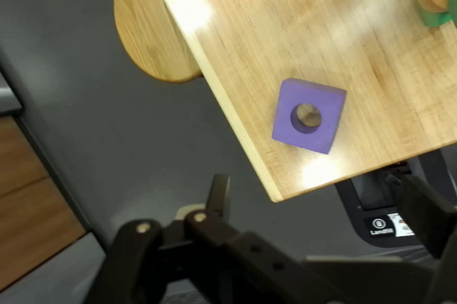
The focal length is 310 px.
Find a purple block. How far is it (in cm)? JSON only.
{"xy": [331, 120], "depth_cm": 37.2}
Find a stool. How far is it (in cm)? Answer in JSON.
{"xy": [156, 38], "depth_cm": 84.0}
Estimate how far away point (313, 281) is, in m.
0.074
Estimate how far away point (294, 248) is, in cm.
172.3
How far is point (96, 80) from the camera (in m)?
1.849
